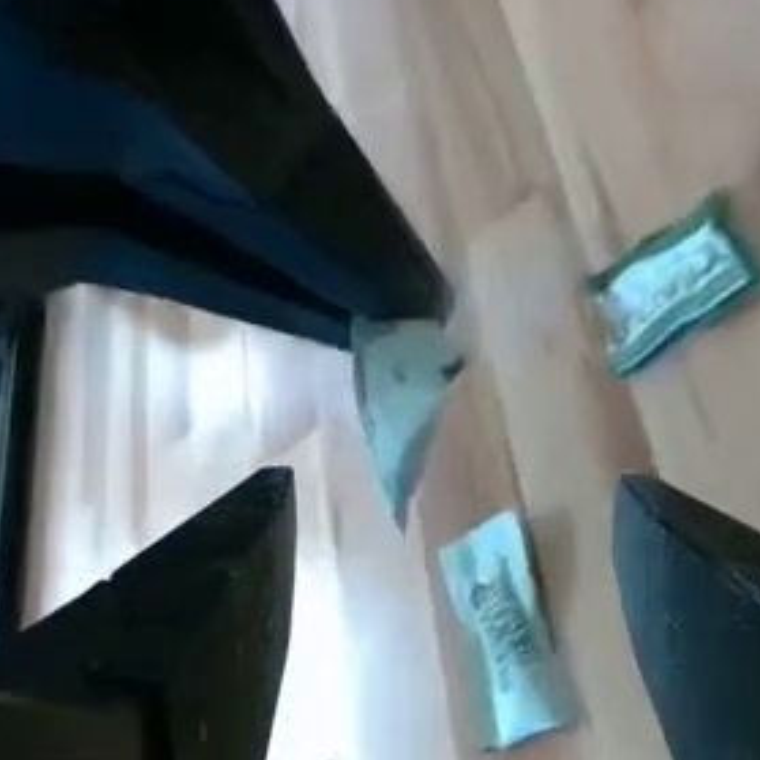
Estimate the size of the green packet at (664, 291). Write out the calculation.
Physical size ≈ 4.4 cm
Endpoints: (605, 331), (739, 242)
Size in the image = √((739 − 605)² + (331 − 242)²) = 161 px
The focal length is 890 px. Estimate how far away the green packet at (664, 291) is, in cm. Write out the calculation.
Depth = focal length × physical size ÷ size in the image = 890 × 4.4 ÷ 161 = 24.3 cm
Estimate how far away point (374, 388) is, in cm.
12.9
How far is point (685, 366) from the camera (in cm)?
23.5
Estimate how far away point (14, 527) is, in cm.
54.7
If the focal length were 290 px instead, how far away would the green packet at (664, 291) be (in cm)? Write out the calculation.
Depth = focal length × physical size ÷ size in the image = 290 × 4.4 ÷ 161 = 7.9 cm
